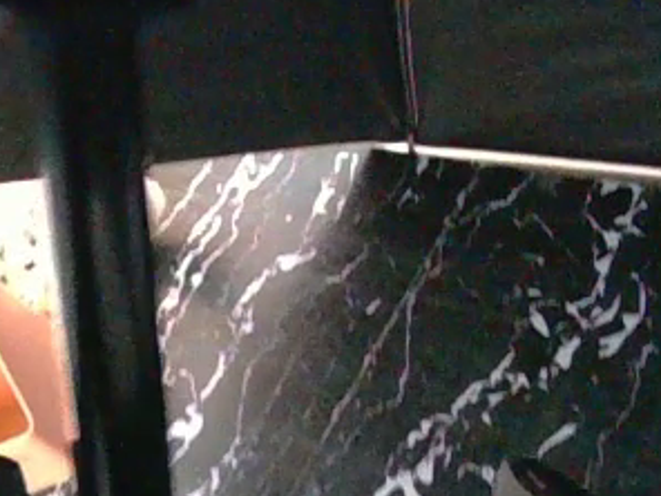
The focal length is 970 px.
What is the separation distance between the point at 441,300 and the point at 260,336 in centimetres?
9.6

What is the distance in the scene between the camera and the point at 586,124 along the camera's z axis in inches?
17.96

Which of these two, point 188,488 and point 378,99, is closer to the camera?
point 188,488

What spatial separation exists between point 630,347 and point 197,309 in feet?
0.747

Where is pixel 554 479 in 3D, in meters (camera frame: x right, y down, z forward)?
(0.030, 0.031, 0.129)

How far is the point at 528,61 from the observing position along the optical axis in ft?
1.480

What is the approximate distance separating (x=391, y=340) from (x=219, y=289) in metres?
0.114

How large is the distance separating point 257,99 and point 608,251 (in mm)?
179

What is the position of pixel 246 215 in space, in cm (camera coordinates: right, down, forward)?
(-4.7, -1.7, 54.1)

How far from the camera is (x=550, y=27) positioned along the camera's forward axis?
0.431 metres

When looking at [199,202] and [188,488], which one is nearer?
[188,488]

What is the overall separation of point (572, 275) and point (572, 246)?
0.052ft

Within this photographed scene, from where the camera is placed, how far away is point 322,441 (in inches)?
16.86

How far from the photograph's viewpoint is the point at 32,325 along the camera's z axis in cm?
48.5

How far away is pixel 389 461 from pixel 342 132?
0.588 feet

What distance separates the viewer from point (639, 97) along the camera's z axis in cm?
42.8

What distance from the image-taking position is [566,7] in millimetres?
419

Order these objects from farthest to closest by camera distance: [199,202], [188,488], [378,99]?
[199,202] → [378,99] → [188,488]

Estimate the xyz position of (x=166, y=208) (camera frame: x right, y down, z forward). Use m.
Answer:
(-0.097, -0.022, 0.576)

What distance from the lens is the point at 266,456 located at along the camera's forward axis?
0.437m

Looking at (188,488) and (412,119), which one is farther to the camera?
(412,119)

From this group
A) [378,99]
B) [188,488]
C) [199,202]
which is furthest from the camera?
[199,202]

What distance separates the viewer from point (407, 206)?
19.27 inches
